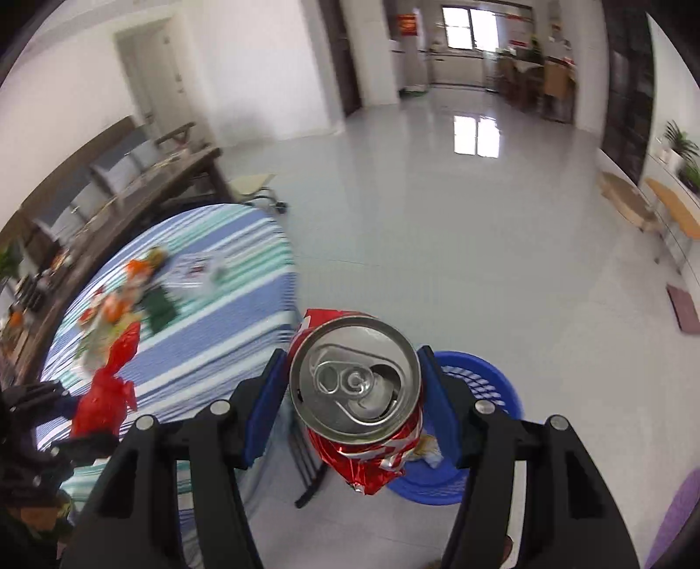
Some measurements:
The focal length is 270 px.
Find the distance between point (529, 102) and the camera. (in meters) approximately 2.341 m
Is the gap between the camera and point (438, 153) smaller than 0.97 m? no
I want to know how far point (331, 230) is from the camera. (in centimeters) approximately 117.3 cm
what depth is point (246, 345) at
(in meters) approximately 0.249 m
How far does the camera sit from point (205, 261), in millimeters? approximately 305 mm
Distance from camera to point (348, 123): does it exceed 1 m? yes
